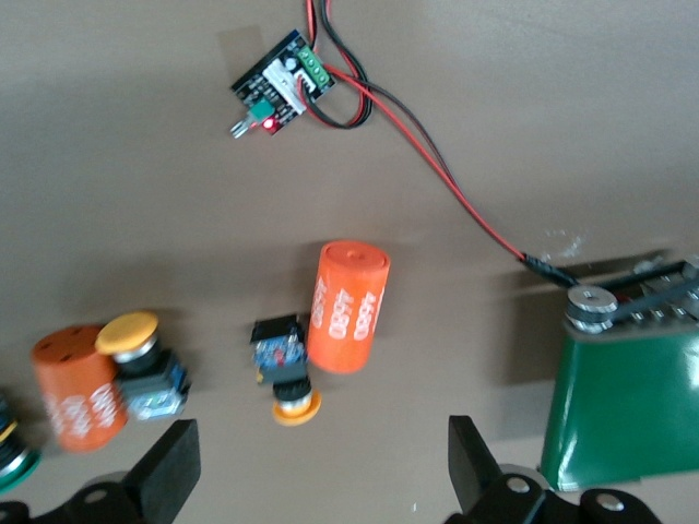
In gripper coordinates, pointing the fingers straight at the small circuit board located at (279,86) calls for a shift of 3.1 cm left and 15.7 cm up.
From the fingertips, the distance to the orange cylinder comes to 11.1 cm.
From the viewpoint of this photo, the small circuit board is 23.7 cm away.
